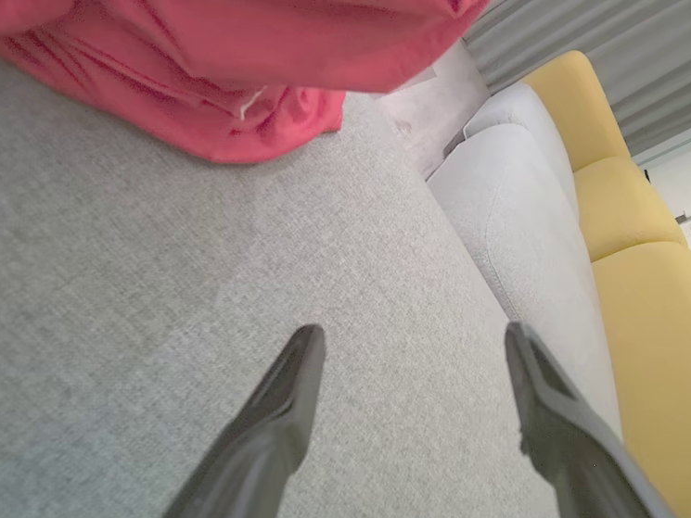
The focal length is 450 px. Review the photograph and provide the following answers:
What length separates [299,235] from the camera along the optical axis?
214 millimetres

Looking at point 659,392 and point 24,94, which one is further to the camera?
point 659,392

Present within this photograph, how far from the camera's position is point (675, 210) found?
2141mm

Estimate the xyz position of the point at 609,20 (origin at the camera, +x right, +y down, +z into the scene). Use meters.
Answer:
(1.782, -1.626, 2.955)

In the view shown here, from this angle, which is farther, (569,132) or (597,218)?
(569,132)

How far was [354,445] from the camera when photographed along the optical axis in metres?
0.18

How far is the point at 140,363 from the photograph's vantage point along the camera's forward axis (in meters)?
0.14

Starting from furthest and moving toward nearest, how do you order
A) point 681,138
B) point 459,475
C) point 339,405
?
point 681,138 → point 459,475 → point 339,405

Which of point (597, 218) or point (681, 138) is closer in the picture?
point (597, 218)

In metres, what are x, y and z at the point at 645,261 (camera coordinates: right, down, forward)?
(0.991, 0.003, 1.379)

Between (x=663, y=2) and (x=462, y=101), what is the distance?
171.3 centimetres

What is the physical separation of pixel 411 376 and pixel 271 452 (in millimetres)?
167

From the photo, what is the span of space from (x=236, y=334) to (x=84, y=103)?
0.09 m

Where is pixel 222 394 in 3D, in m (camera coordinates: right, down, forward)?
(-0.040, 0.045, 0.153)

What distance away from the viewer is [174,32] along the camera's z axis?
12.8 cm

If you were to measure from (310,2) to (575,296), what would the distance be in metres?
0.81

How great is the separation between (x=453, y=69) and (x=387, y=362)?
104.33 inches

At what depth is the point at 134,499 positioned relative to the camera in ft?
0.41

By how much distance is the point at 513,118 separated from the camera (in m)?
1.63

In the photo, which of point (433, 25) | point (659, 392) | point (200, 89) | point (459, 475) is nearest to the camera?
point (433, 25)

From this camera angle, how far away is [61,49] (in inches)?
5.80

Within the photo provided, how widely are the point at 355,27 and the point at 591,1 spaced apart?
3666 millimetres

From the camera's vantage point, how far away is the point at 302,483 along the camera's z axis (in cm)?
15.8
